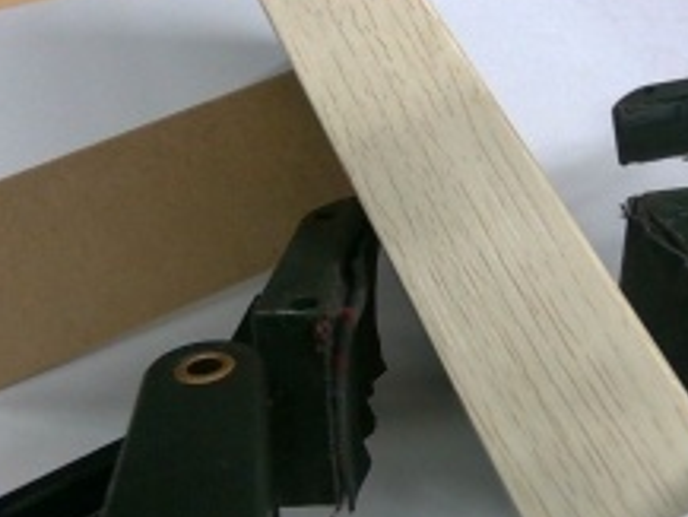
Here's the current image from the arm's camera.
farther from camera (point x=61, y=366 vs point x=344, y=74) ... point x=61, y=366
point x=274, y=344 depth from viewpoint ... 78 mm
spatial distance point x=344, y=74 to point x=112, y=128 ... 235 mm
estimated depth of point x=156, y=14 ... 348 mm
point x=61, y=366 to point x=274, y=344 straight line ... 195 mm
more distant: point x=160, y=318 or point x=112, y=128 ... point x=112, y=128
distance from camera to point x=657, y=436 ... 70 mm
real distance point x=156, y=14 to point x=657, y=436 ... 334 mm
